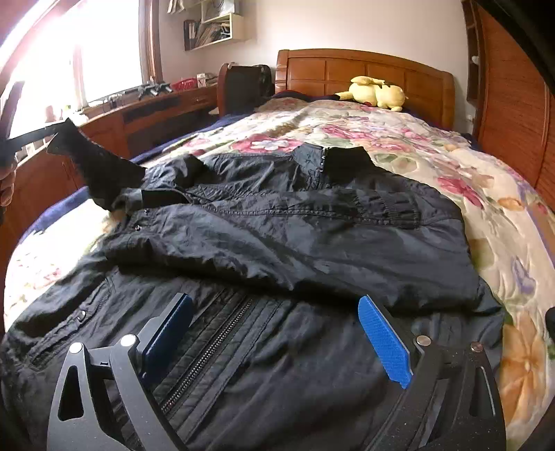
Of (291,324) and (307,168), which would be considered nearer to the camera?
(291,324)

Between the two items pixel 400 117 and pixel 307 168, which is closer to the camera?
pixel 307 168

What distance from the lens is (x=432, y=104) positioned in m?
1.005

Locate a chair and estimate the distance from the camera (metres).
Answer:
(246,87), 1.093 metres

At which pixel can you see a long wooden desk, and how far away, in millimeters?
[156,108], 1008 millimeters

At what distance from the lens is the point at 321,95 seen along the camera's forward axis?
1.323 meters

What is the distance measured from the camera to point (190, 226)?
22.2 cm

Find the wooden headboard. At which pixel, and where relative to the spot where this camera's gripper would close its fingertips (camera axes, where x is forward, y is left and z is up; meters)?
(364, 69), offset (0.971, -0.636, 1.240)

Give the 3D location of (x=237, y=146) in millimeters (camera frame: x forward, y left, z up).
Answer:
(541, 107, 245)

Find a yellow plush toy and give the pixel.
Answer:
(376, 92)

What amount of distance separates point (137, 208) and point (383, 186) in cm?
38.0

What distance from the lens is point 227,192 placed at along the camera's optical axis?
0.321 meters

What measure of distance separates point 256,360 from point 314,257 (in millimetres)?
109

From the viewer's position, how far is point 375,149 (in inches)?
20.64

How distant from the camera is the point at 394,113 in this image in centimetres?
97.6

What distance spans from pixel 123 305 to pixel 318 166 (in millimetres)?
326

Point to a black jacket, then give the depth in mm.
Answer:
(278, 236), 225 mm

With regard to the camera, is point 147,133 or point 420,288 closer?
point 420,288

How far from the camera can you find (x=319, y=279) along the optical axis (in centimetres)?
16.4

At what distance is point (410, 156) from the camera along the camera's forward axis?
0.474 m

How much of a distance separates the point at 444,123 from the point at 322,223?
1624 mm

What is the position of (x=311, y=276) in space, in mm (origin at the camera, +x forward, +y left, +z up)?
(166, -27, -32)
